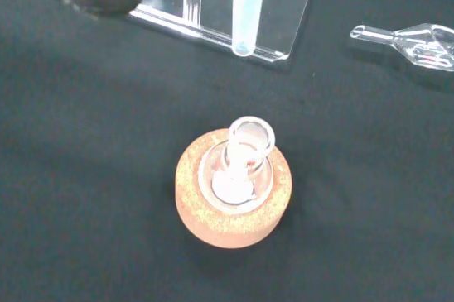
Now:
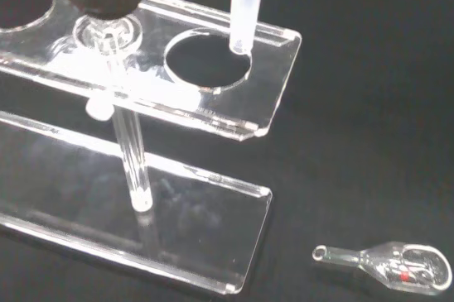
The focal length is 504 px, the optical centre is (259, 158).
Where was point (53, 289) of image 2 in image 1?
[118, 45]
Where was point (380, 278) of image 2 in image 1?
[408, 56]
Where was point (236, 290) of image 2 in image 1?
[282, 59]
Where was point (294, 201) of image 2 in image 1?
out of view
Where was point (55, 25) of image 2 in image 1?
out of view
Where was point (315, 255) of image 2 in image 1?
[352, 33]
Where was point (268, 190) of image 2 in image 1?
out of view
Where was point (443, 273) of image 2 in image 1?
out of view
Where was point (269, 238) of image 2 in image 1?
[310, 21]
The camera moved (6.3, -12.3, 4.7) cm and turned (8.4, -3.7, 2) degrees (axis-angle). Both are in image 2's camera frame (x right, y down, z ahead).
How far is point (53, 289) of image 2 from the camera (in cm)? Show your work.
Same point in image 1: (118, 45)
Lens distortion: small
Corrected for the turn = (118, 45) rotated by (-8.4, 3.7, -2) degrees = (153, 126)
Parallax in y = 126 - 289 = -163 px
Pixels from centre = 126 - 158 = -32 px
Depth = (focal length * move down - pixels from centre * move ahead) / parallax = (504 * (-12.3) - (-32) * 4.7) / (-163) = (-6199.2 - (-150.4)) / (-163) = -6048.8 / (-163) = 37.1 cm
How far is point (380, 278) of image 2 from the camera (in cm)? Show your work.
Same point in image 1: (408, 56)
Lens distortion: small
Corrected for the turn = (408, 56) rotated by (-8.4, 3.7, -2) degrees = (438, 124)
Parallax in y = 124 - 278 = -154 px
Pixels from centre = 124 - 158 = -34 px
Depth = (focal length * move down - pixels from centre * move ahead) / parallax = (504 * (-12.3) - (-34) * 4.7) / (-154) = (-6199.2 - (-159.8)) / (-154) = -6039.4 / (-154) = 39.2 cm
